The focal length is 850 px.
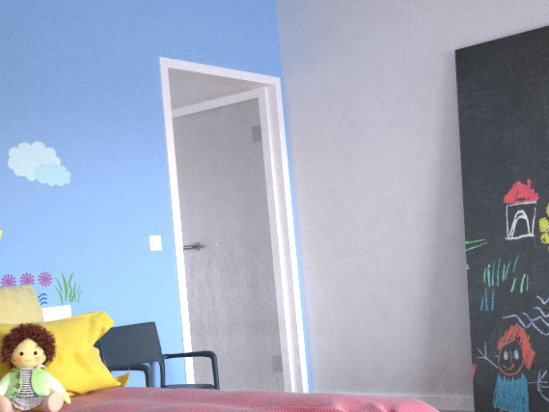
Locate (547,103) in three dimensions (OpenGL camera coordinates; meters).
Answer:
(1.40, 0.53, -4.35)

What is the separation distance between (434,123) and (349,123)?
60cm

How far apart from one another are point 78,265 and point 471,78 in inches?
91.1

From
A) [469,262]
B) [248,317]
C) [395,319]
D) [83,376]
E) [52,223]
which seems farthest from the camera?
[248,317]

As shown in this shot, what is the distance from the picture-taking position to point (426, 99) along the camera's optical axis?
491cm

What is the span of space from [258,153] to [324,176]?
50 cm

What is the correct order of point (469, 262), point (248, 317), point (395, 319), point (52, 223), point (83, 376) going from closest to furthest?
1. point (83, 376)
2. point (52, 223)
3. point (469, 262)
4. point (395, 319)
5. point (248, 317)

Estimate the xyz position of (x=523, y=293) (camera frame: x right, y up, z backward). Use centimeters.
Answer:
(128, -45, -434)

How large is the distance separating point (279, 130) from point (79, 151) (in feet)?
5.15

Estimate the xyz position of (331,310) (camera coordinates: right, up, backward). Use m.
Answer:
(0.36, -0.66, -5.37)

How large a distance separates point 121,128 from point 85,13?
0.61 m

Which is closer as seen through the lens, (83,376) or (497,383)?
(83,376)

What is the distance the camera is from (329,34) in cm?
537

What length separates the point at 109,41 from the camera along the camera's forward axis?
15.0 feet

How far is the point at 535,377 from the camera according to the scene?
14.0 ft

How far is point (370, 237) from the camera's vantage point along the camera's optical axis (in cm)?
517

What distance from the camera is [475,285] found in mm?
4531

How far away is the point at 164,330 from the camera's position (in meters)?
4.62

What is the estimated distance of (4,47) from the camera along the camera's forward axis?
4090 mm

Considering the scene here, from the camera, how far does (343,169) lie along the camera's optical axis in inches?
209

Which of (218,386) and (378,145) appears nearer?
(218,386)

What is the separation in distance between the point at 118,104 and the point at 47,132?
0.48 meters

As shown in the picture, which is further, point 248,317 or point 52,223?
point 248,317
